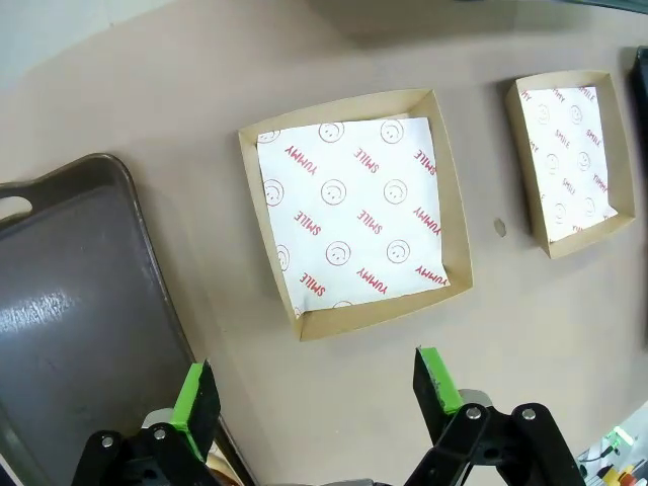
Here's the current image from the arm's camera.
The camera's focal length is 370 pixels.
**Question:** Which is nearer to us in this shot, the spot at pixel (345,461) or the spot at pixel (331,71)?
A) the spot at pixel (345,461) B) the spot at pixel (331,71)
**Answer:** B)

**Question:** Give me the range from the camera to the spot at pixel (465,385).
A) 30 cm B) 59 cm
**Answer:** A)

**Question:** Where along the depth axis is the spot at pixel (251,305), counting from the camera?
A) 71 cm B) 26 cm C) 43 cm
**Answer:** B)

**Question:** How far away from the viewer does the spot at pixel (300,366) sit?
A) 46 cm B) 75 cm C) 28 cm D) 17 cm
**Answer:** C)

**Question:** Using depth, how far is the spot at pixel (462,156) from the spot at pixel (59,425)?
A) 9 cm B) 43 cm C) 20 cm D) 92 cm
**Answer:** B)

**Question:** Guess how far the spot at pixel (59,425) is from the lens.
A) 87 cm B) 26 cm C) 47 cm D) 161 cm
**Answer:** B)

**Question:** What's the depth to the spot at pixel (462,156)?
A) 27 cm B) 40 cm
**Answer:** A)

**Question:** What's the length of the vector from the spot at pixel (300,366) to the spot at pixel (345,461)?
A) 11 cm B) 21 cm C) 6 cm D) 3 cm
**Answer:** A)

